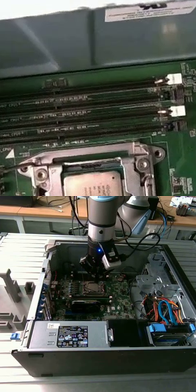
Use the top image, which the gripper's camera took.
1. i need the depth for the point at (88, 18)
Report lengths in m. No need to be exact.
It's roughly 0.10m from the lens.
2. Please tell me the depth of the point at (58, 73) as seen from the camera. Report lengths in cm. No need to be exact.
Roughly 20cm from the viewpoint.
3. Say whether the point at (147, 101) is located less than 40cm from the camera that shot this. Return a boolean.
True
